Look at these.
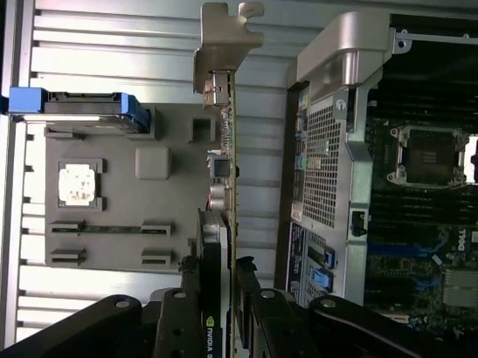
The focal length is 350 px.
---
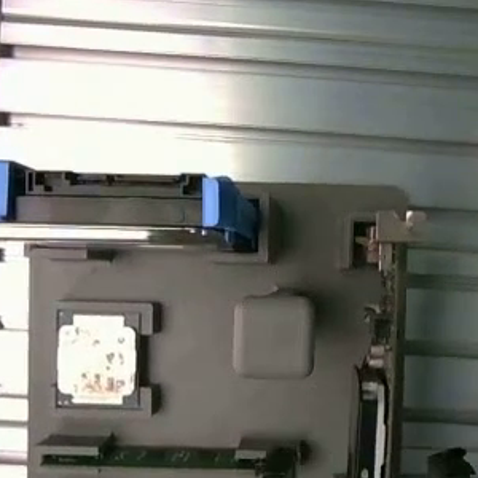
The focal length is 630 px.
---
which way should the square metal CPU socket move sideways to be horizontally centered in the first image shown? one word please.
right

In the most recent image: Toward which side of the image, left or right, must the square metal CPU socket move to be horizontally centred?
right

